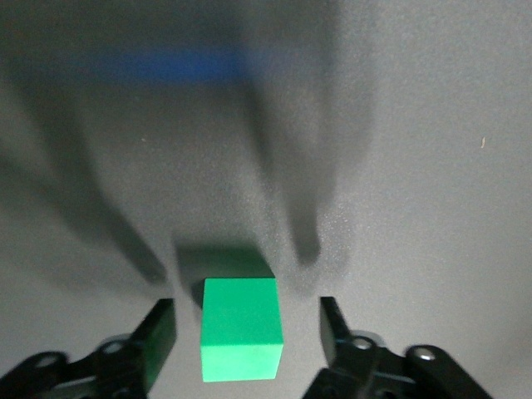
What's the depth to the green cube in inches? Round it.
5 inches
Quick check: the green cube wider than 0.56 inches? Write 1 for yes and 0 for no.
1
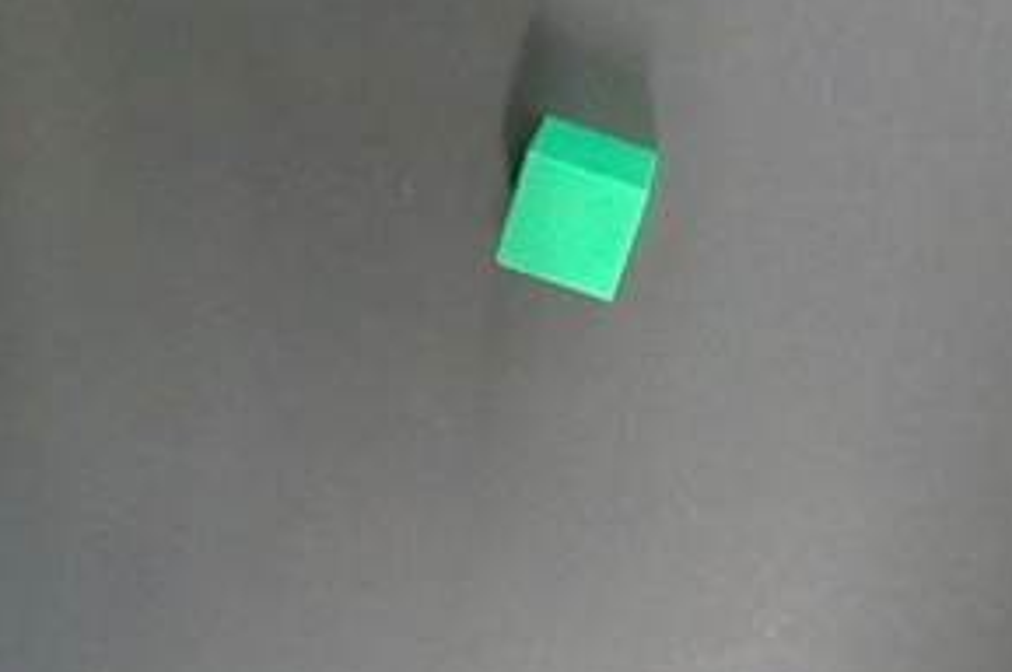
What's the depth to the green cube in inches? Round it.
15 inches
